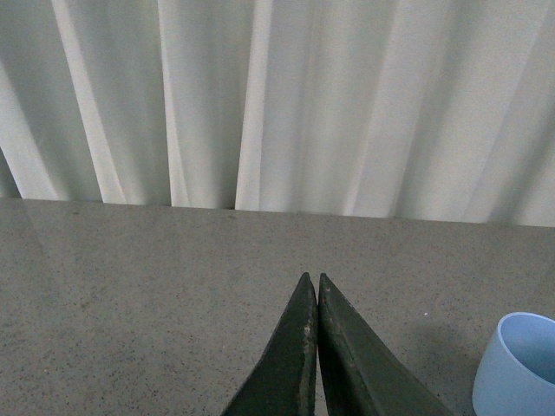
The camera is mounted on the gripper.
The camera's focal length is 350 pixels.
* **sensor-to-spot at column 541, row 252 distance (cm):** 57.3
* **depth of the spot at column 240, row 74 (cm):** 54.7
* **the spot at column 75, row 355 camera range (cm):** 37.3
* **viewer distance to the spot at column 201, row 52 (cm):** 50.1
* **the spot at column 228, row 93 range from camera (cm):** 56.0
* **extra depth of the spot at column 284, row 283 over the spot at column 236, row 372 (cm):** 12.1
